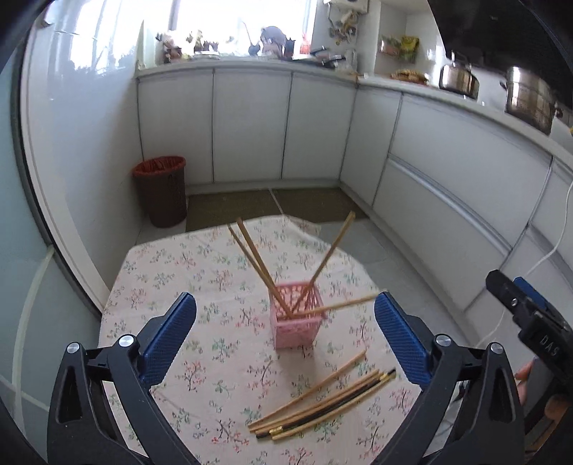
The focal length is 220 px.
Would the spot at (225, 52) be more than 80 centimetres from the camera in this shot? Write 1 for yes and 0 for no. 1
